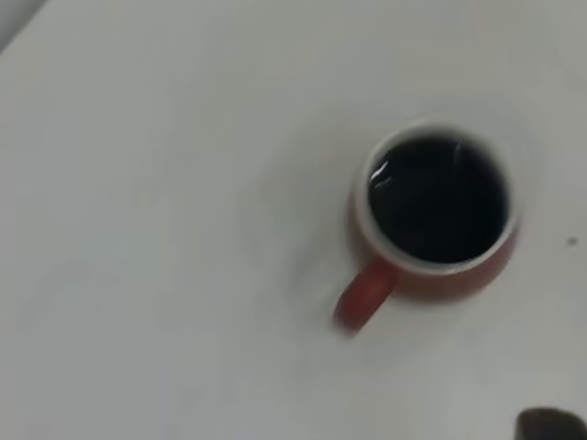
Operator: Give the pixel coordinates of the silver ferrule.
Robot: Not visible.
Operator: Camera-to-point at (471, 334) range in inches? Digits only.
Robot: 23.6
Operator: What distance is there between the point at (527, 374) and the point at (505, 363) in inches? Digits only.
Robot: 0.5
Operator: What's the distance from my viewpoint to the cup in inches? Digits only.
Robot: 21.8
